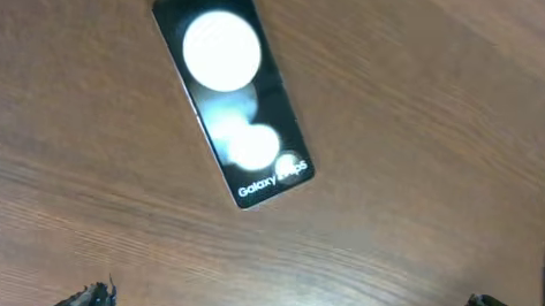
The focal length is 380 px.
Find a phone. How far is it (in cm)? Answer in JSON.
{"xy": [207, 20], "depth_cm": 26.4}
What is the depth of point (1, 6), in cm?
23.5
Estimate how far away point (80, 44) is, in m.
0.25
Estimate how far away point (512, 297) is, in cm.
41.2
